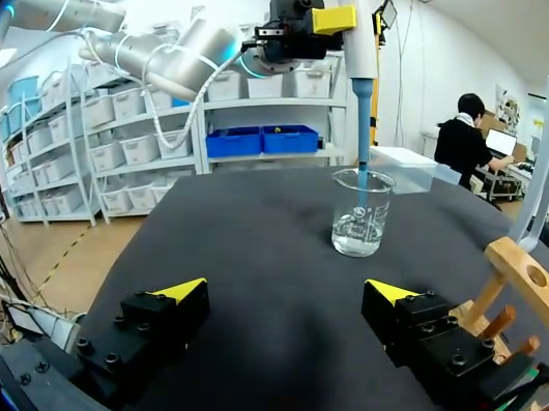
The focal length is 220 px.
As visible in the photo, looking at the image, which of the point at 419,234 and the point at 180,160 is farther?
the point at 180,160

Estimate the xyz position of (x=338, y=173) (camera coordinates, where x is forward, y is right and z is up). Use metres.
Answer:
(0.230, 0.069, 0.035)

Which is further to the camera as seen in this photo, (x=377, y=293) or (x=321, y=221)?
(x=321, y=221)

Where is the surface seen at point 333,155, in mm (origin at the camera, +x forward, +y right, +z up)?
(1711, 475, 408)

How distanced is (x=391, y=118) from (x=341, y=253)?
2.351 meters

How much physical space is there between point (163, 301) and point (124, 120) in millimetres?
1925

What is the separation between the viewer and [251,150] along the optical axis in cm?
157.4

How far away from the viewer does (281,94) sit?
4.940 ft

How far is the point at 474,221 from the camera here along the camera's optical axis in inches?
10.09

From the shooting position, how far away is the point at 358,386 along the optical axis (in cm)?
9.8

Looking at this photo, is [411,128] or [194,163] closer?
[194,163]

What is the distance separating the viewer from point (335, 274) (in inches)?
7.93

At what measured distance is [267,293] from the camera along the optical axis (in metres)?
0.185

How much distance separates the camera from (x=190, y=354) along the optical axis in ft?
0.414

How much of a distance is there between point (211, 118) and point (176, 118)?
1.165 feet

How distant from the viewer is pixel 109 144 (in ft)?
4.726

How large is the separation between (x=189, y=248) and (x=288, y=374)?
0.182 metres
